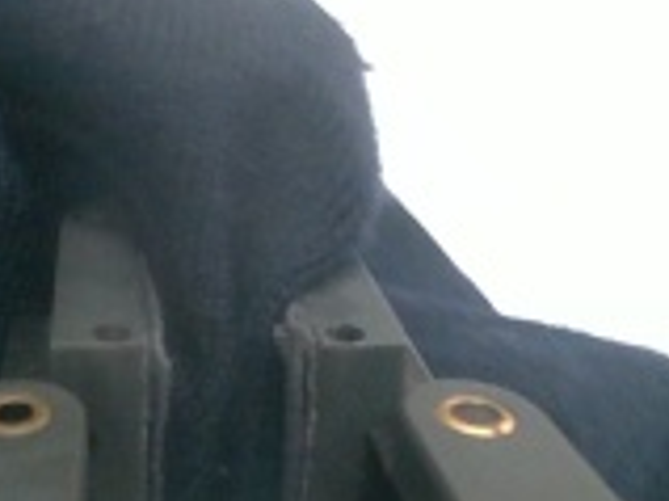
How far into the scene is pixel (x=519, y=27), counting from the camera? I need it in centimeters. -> 31.0
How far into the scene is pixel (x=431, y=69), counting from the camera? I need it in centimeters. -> 28.0
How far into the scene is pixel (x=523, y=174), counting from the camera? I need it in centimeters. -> 26.1
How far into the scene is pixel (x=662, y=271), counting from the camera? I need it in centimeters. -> 25.3
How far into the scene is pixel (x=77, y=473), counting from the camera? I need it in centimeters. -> 6.2
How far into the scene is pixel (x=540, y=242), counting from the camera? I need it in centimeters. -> 24.5
